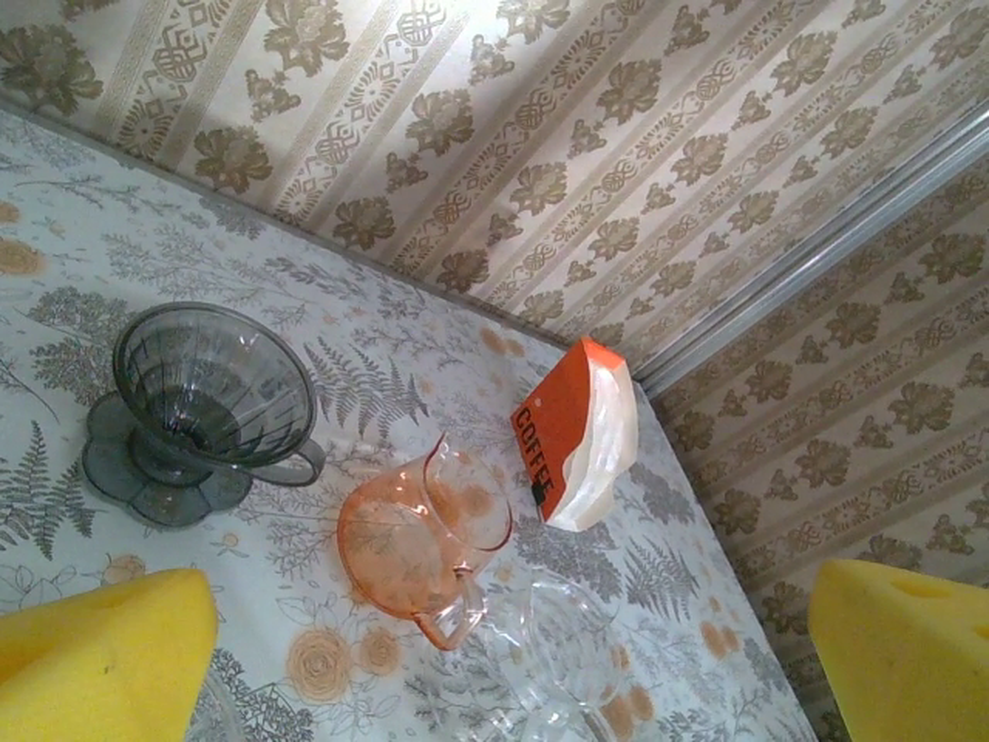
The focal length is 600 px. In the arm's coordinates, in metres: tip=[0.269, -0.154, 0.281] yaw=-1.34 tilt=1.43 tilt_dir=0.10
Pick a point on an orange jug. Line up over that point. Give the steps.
Orange jug: at (421, 541)
Going straight down, the gripper lands: below the picture
Offset right in the picture: about 0.131 m
Offset up in the picture: about 0.218 m
Picture right, in the arm's axes = (cos(yaw), sin(yaw)) = (cos(-1.34), sin(-1.34)) = (0.229, -0.973)
Picture up, in the arm's axes = (-sin(yaw), cos(yaw)) = (0.973, 0.229)
Move = offset right * picture right + offset up * picture up = 0.131 * (0.229, -0.973) + 0.218 * (0.973, 0.229) = (0.242, -0.078) m
Goal = tip + move = (0.269, -0.154) + (0.242, -0.078) = (0.511, -0.232) m
Distance to move = sqrt(0.242^2 + (-0.078)^2) = 0.254 m
Lined up before the move (within 0.02 m)? 0.254 >= 0.02, so no
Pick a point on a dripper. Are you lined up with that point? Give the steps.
Dripper: at (201, 399)
Going straight down, the gripper lands: below the picture
Offset right in the picture: about -0.044 m
Offset up in the picture: about 0.219 m
Picture right, in the arm's axes = (cos(yaw), sin(yaw)) = (cos(-1.34), sin(-1.34)) = (0.229, -0.973)
Picture up, in the arm's axes = (-sin(yaw), cos(yaw)) = (0.973, 0.229)
Move = offset right * picture right + offset up * picture up = -0.044 * (0.229, -0.973) + 0.219 * (0.973, 0.229) = (0.203, 0.093) m
Goal = tip + move = (0.269, -0.154) + (0.203, 0.093) = (0.472, -0.061) m
Distance to move = sqrt(0.203^2 + 0.093^2) = 0.223 m
Lined up (within 0.02 m)? 0.223 >= 0.02, so no
